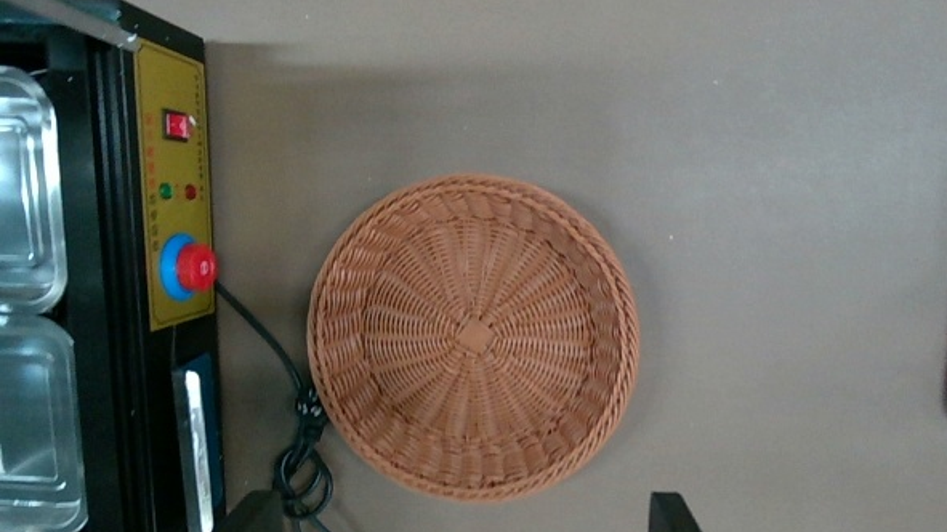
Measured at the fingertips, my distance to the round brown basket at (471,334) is 42.1 centimeters.
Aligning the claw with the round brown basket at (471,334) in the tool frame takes 2.8 centimeters to the left and 4.6 centimeters down.
